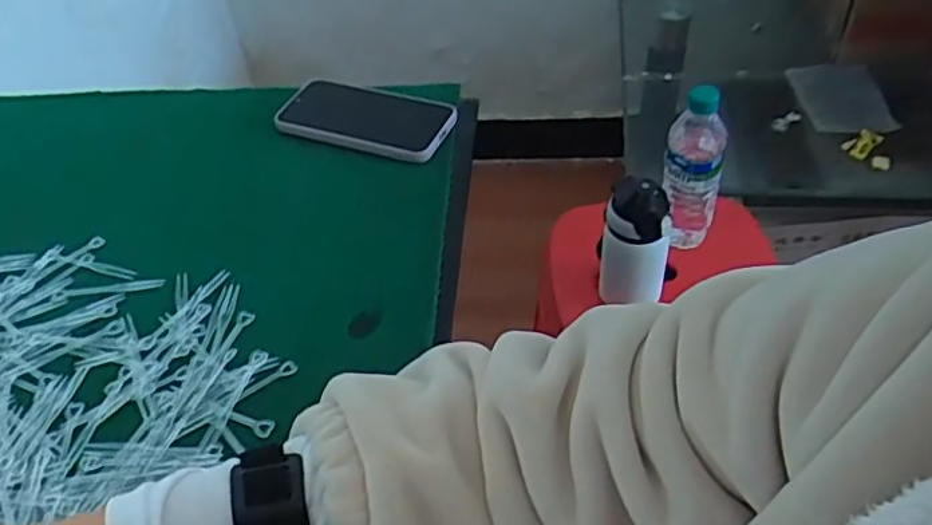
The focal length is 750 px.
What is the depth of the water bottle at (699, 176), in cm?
88.6
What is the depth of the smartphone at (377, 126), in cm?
68.5
